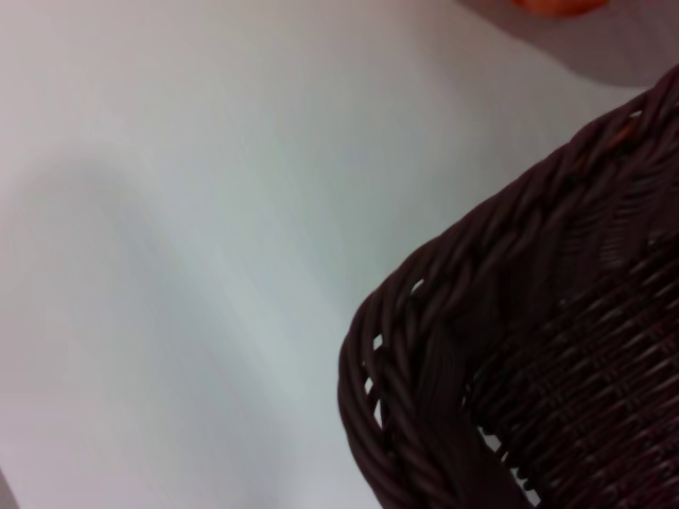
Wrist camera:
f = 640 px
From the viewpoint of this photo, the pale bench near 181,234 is 27.0 cm away.
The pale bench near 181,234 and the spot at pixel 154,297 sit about 2.8 cm from each other.
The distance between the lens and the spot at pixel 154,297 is 26.8 cm.
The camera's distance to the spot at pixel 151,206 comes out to 27.3 cm.
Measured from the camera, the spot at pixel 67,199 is 27.8 cm away.
